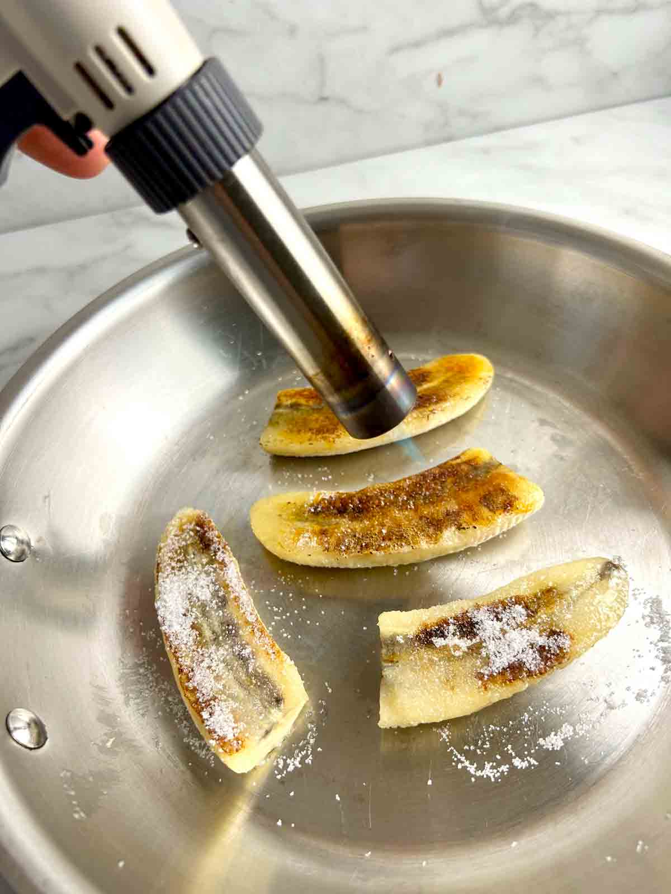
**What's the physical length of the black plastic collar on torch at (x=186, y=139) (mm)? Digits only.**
31

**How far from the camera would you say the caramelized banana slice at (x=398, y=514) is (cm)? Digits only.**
37

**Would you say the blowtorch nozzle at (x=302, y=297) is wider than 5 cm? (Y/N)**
N

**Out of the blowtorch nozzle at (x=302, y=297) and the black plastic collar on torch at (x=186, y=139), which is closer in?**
black plastic collar on torch

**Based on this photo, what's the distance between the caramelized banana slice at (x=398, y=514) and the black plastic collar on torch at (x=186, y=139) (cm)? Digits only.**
15

